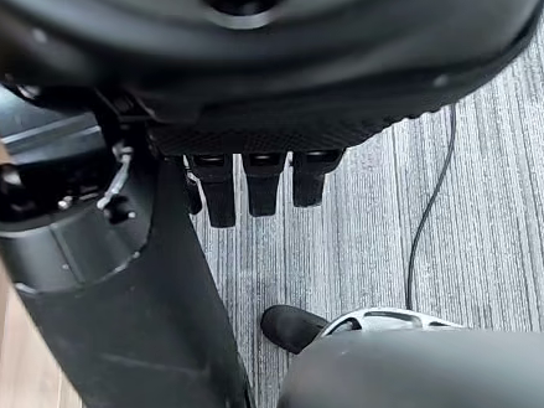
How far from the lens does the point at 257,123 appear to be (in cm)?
6.7

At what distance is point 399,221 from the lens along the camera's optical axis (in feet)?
2.01

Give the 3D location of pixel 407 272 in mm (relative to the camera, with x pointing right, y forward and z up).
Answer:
(201, 588, -105)

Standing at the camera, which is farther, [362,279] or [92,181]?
[362,279]

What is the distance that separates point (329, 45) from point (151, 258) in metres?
0.04

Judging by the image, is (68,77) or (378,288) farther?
(378,288)

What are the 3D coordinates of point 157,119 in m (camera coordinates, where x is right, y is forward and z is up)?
(-0.019, 0.061, 0.014)

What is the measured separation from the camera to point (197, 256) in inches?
3.00

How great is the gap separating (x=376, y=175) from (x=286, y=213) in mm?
153

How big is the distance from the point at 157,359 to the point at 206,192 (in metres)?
0.08

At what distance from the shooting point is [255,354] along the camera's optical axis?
564 millimetres

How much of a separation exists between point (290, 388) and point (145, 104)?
0.307 feet

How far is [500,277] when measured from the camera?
1.901 feet

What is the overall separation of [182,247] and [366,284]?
1.814 ft

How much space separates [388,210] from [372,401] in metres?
0.56

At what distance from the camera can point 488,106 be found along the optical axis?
65.8 cm

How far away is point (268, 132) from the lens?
2.80 inches

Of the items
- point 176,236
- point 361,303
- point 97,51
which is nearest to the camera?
point 97,51

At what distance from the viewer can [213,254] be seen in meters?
0.61

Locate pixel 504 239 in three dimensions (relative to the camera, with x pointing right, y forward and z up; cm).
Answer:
(33.6, 59.5, -5.6)

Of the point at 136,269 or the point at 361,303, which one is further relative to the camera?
the point at 361,303

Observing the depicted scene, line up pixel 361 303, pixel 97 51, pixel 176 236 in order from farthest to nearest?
pixel 361 303 > pixel 176 236 > pixel 97 51

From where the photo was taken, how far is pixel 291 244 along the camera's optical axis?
61.1 centimetres
